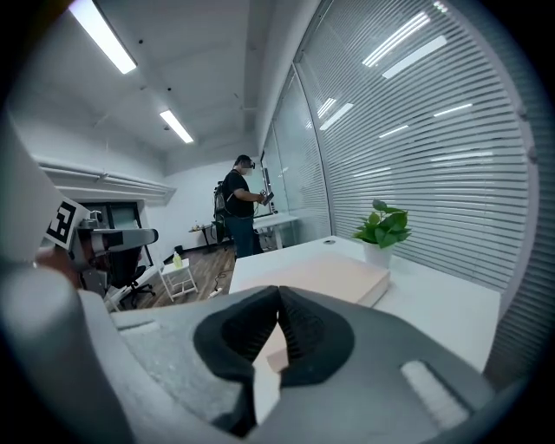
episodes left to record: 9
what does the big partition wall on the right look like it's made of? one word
Glass

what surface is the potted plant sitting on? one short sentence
It's sitting on a white tabletop.

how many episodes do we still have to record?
9 episodes left

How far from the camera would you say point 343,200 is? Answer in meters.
0.83 meters.

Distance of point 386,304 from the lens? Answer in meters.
0.22 meters.

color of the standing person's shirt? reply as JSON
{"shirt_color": "black"}

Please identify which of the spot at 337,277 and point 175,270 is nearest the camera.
The spot at 337,277.

